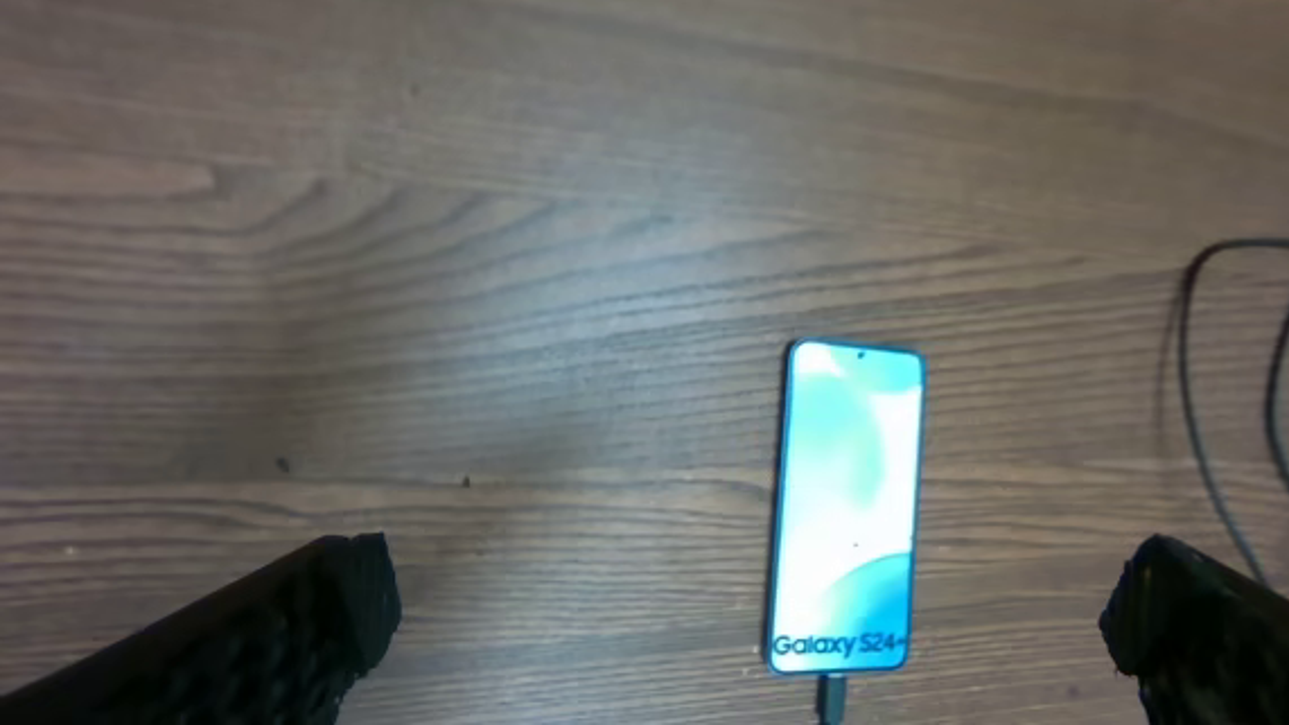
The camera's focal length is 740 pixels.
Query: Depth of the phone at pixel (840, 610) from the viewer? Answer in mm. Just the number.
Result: 350
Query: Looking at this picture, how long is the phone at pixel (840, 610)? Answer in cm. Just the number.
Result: 15.5
